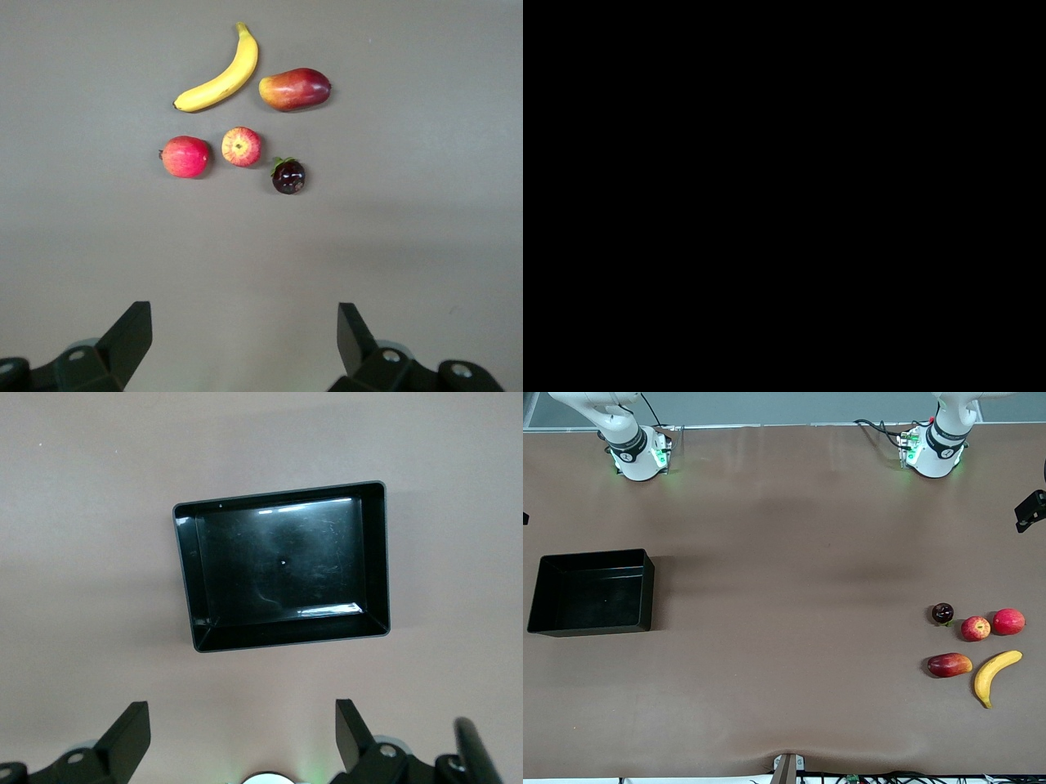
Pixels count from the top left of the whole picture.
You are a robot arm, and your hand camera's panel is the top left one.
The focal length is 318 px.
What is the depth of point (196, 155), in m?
0.546
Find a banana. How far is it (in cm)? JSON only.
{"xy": [224, 75], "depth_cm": 55.4}
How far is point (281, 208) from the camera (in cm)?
60.6
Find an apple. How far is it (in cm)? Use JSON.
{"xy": [241, 146], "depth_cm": 53.4}
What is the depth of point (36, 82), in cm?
60.7
